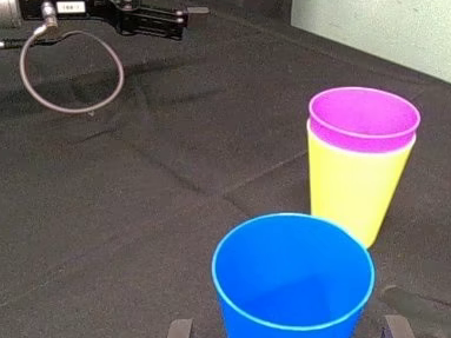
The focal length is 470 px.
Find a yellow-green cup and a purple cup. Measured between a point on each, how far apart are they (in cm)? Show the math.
Yellow-green cup: pixel (357, 192), depth ≈ 27.0 cm
Purple cup: pixel (360, 119), depth ≈ 30.1 cm
Difference across the image ≈ 4.8 cm
Depth difference = 30.1 - 27.0 = 3.1 cm
Total distance = sqrt(difference across the image^2 + depth difference^2) = sqrt(4.8^2 + 3.1^2) = 5.7 cm
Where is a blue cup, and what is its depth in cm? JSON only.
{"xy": [292, 274], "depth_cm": 22.7}
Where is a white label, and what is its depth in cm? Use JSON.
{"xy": [67, 7], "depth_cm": 37.0}
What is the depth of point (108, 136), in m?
0.42
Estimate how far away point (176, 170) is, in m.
0.38
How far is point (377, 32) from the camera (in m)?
0.90
